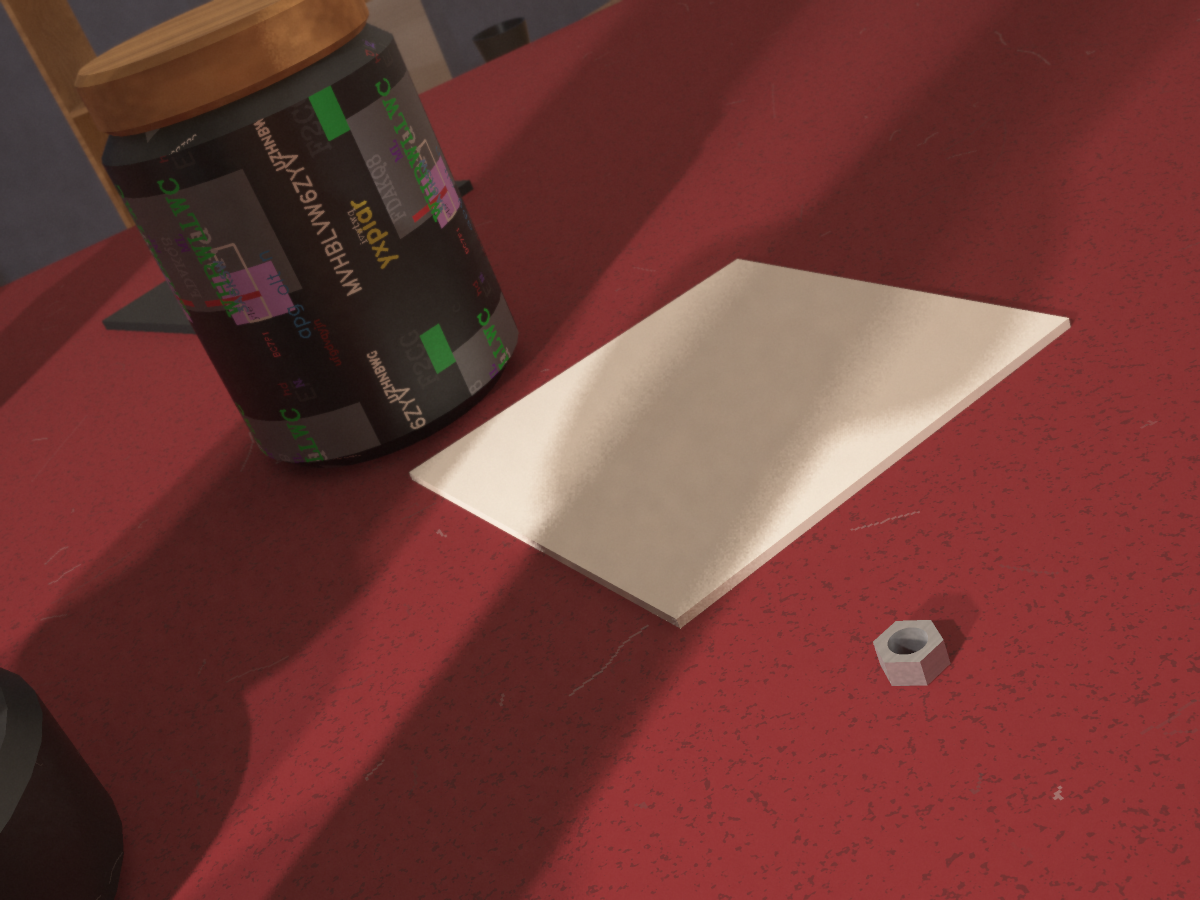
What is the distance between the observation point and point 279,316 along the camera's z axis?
0.321 metres

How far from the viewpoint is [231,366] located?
338 millimetres

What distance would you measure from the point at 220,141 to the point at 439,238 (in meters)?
0.057

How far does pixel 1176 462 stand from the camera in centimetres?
23.3

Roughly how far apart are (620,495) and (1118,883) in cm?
13.8

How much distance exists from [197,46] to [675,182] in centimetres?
18.9

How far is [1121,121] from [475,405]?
187 mm

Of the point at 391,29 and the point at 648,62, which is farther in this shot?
the point at 391,29

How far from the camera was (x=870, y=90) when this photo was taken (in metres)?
0.457

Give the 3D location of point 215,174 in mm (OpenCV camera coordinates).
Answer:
(-86, -61, 304)

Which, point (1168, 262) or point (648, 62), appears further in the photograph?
point (648, 62)

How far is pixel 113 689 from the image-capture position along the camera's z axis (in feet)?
0.965

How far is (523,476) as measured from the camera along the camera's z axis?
0.306 meters

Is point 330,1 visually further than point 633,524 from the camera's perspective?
Yes

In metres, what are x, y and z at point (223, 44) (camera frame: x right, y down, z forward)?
(-0.081, -0.088, 0.295)

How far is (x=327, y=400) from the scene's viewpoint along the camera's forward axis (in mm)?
332

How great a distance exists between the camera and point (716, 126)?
1.584 ft
